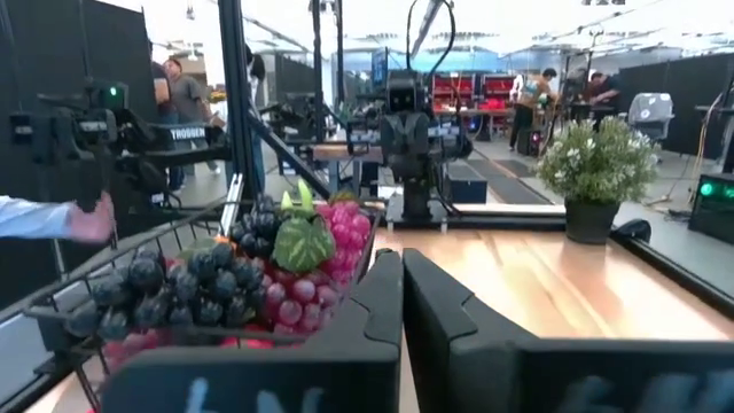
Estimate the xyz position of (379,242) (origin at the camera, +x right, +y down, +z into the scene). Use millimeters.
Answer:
(26, 70, 689)

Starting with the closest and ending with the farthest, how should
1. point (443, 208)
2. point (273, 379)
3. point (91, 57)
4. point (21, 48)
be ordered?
point (273, 379) → point (443, 208) → point (21, 48) → point (91, 57)

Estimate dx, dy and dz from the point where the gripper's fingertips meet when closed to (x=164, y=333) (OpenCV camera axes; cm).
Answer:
(-13.8, 6.3, 12.6)

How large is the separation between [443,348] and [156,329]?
0.226 meters

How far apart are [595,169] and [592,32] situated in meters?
5.201

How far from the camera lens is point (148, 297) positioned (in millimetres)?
224

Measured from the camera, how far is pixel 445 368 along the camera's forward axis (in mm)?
68

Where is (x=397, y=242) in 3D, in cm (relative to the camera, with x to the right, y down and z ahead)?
(6.0, 7.0, 68.7)

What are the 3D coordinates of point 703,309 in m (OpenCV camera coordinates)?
(0.417, 0.128, 0.452)

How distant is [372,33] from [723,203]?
353.7 cm

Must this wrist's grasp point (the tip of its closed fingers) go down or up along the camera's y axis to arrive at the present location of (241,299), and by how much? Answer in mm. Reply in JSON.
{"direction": "down", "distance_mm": 49}

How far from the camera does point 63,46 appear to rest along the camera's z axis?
2.167m

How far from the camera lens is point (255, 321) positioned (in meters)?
0.288

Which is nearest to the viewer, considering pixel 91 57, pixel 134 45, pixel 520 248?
pixel 520 248

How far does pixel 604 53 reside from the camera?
4.747 m

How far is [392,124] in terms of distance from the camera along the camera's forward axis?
0.628 metres

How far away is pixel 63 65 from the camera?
2.163m

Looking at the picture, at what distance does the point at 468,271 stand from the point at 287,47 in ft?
14.707

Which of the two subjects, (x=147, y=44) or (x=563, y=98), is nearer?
(x=147, y=44)

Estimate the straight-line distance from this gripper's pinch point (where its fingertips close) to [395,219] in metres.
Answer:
0.660

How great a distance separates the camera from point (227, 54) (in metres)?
0.715

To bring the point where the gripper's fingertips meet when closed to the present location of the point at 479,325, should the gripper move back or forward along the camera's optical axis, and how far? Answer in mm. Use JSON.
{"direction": "back", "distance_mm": 46}

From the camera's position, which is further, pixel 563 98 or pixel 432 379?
pixel 563 98

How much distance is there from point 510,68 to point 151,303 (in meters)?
5.498

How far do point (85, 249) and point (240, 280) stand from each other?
300.8 cm

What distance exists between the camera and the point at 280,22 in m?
4.323
